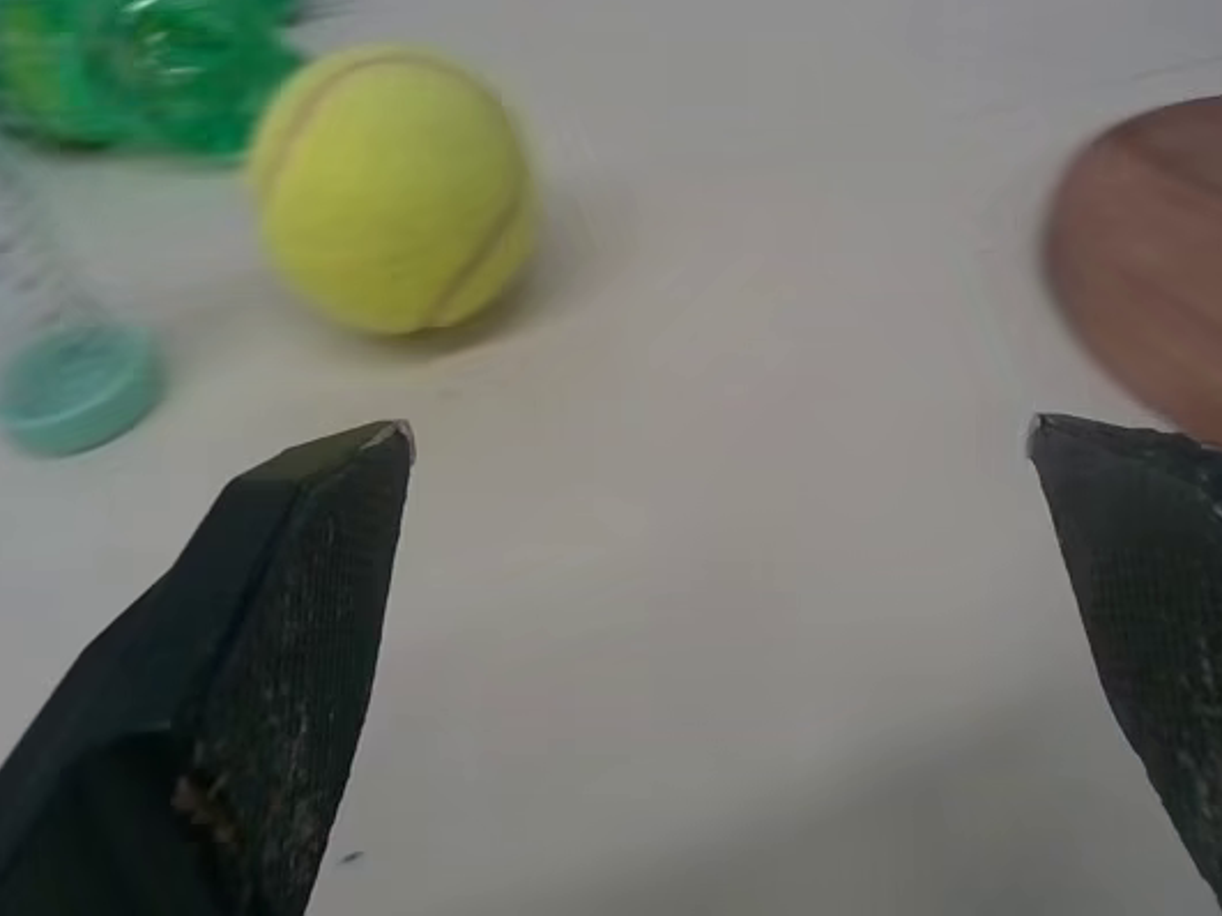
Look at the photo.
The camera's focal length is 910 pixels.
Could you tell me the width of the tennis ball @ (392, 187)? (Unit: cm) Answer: Looks like 5.8 centimeters.
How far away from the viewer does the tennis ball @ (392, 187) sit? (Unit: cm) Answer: Around 18.3 centimeters.
